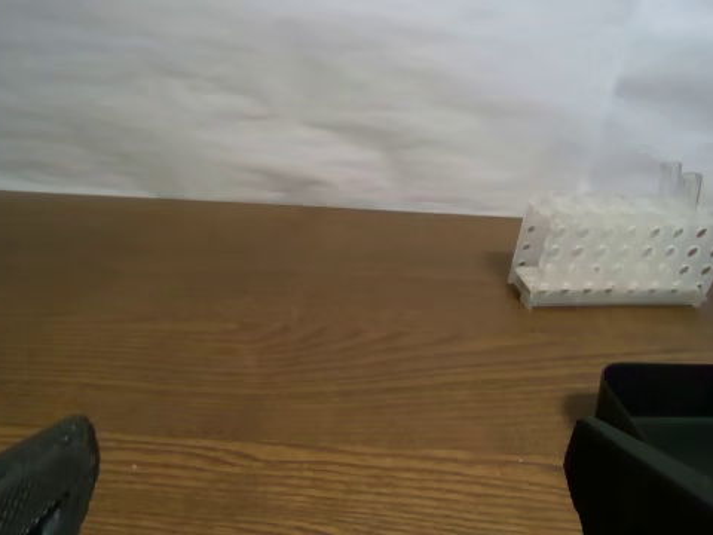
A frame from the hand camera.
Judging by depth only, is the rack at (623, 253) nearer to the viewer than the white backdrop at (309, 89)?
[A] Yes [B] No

A

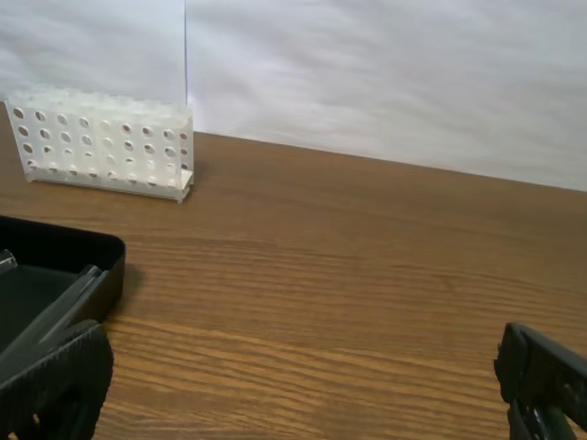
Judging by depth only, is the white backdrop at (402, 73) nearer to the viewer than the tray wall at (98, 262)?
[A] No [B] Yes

A

